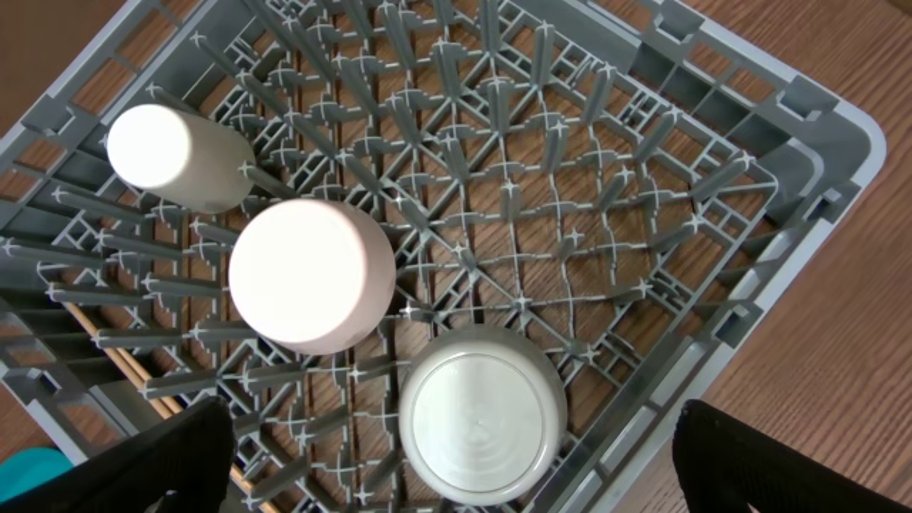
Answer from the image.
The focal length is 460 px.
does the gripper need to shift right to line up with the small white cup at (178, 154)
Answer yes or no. no
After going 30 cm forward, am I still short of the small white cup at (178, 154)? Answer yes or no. no
